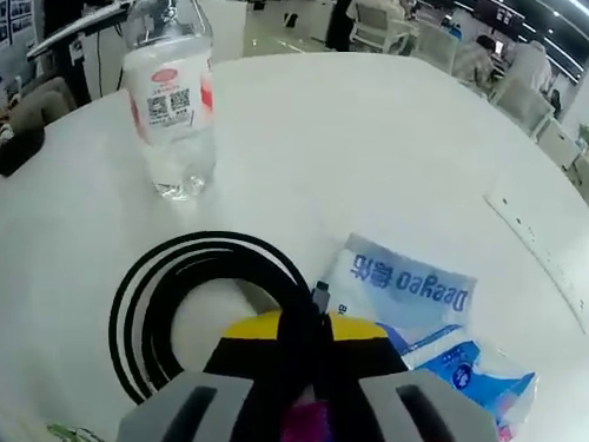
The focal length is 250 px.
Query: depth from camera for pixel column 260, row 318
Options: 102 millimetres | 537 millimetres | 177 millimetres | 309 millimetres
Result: 102 millimetres
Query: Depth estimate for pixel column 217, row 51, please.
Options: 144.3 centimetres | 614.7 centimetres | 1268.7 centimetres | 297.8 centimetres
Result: 144.3 centimetres
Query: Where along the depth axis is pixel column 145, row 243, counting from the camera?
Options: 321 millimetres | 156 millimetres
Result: 156 millimetres
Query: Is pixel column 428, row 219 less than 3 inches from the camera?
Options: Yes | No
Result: No
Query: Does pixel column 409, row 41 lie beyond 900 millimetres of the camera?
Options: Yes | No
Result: Yes
